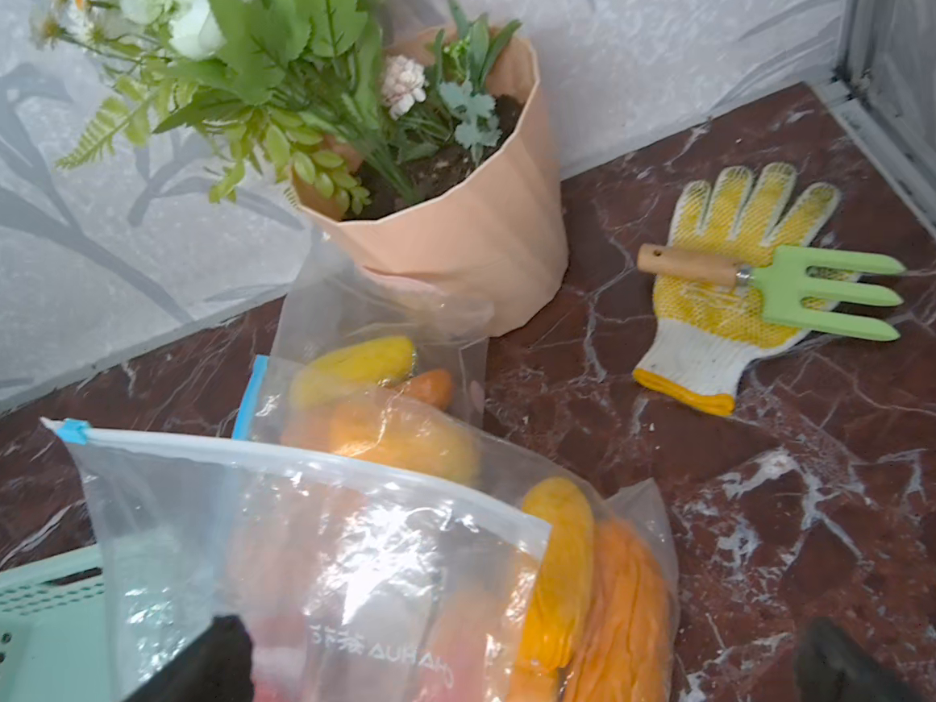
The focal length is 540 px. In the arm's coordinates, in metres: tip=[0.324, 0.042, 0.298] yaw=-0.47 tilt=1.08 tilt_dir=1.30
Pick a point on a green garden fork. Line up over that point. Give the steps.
Green garden fork: at (825, 290)
Going straight down, the gripper lands at: (684, 692)
Offset right in the picture ≈ 0.142 m
Offset up in the picture ≈ 0.242 m
Picture right, in the arm's axes = (cos(yaw), sin(yaw)) = (cos(-0.47), sin(-0.47)) = (0.892, -0.453)
Picture up, in the arm's axes = (-sin(yaw), cos(yaw)) = (0.453, 0.892)
Move = offset right × picture right + offset up × picture up = 0.142 × (0.892, -0.453) + 0.242 × (0.453, 0.892) = (0.236, 0.152) m
Target = tip + move = (0.324, 0.042) + (0.236, 0.152) = (0.560, 0.194) m
Distance to move = √(0.236² + 0.152²) = 0.281 m
Lined up before the move (within 0.02 m)? 0.281 ≥ 0.02, so no
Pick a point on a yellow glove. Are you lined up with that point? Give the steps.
Yellow glove: at (723, 310)
Going straight down, the gripper lands at: (684, 692)
Offset right in the picture ≈ 0.068 m
Offset up in the picture ≈ 0.242 m
Picture right, in the arm's axes = (cos(yaw), sin(yaw)) = (cos(-0.47), sin(-0.47)) = (0.892, -0.453)
Picture up, in the arm's axes = (-sin(yaw), cos(yaw)) = (0.453, 0.892)
Move = offset right × picture right + offset up × picture up = 0.068 × (0.892, -0.453) + 0.242 × (0.453, 0.892) = (0.170, 0.185) m
Target = tip + move = (0.324, 0.042) + (0.170, 0.185) = (0.494, 0.227) m
Distance to move = √(0.170² + 0.185²) = 0.251 m
Lined up (within 0.02 m)? 0.251 ≥ 0.02, so no
